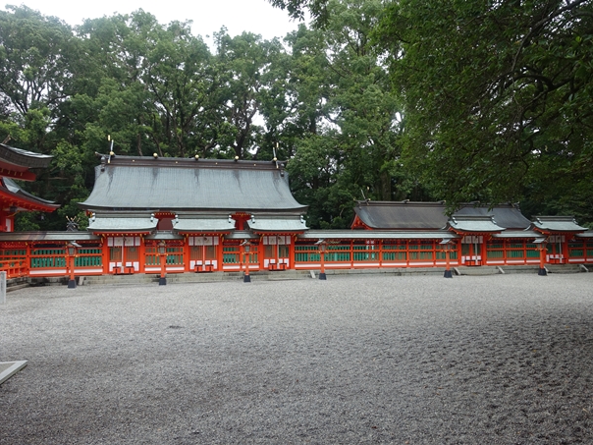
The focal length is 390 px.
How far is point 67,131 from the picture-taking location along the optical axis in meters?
32.1

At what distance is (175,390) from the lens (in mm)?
4600

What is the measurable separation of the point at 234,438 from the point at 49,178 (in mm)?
32319

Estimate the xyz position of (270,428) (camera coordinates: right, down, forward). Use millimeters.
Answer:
(-236, 1888, 3611)

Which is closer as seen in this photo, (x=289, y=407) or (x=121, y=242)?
(x=289, y=407)

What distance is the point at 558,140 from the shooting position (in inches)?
294

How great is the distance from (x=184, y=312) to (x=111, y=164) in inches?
736

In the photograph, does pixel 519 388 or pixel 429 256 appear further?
pixel 429 256

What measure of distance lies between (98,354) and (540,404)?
600cm

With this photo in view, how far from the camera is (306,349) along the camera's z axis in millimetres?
6248

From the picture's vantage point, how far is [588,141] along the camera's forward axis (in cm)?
652

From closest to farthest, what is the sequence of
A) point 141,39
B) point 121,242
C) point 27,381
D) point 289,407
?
point 289,407
point 27,381
point 121,242
point 141,39

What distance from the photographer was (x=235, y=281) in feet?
58.5

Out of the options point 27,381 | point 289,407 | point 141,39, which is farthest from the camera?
point 141,39

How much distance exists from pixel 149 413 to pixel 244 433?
3.74 feet

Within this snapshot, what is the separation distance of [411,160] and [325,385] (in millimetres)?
5473

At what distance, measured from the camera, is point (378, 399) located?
167 inches

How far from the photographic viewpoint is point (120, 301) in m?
12.0

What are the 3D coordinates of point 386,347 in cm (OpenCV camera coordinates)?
(144, 199, 626)

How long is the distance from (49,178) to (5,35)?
11859 mm

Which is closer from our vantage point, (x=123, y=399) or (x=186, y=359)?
(x=123, y=399)

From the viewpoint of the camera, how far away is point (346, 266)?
20124mm

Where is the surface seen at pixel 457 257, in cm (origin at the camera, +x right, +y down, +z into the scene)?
(870, 191, 2114)
